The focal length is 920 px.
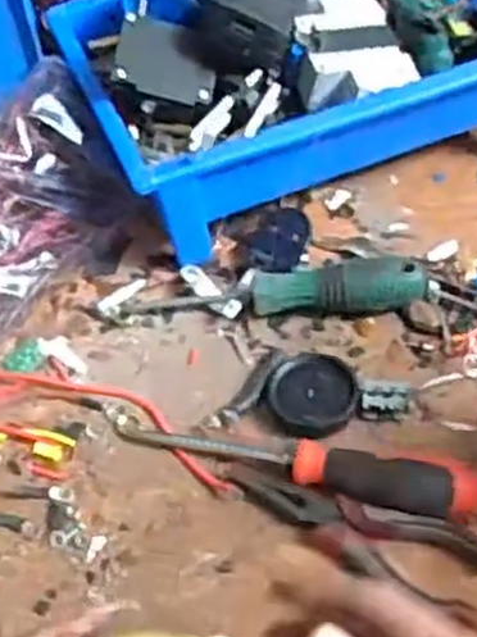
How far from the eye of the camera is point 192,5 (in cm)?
62.7

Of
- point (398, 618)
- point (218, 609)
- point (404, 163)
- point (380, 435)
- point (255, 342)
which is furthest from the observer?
point (404, 163)

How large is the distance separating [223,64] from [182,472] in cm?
26.0

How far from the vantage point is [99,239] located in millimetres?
645

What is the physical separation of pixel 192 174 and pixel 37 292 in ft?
0.446

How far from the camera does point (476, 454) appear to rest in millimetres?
512

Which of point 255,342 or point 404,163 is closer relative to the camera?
point 255,342

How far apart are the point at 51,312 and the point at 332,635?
13.88 inches

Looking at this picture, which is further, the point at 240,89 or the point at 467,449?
the point at 240,89

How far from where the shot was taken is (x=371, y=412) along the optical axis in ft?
1.739

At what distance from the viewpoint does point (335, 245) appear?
631 millimetres

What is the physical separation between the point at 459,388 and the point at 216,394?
148 mm

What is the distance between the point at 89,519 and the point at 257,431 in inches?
4.20

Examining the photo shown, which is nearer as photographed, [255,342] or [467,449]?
[467,449]

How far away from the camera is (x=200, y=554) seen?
48.9 centimetres

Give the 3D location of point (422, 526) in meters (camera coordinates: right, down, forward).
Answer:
(0.097, 0.110, 0.473)

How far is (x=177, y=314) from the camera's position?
60.5 cm

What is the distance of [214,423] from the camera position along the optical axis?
1.775 ft

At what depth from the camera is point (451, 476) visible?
0.473 m

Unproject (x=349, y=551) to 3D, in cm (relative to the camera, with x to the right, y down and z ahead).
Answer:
(5.8, 12.2, 46.8)

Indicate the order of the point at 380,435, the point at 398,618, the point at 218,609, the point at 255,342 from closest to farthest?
the point at 398,618 → the point at 218,609 → the point at 380,435 → the point at 255,342

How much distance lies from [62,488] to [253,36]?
0.973 ft

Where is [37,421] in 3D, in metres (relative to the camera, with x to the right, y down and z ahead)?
(-0.120, 0.062, 0.560)
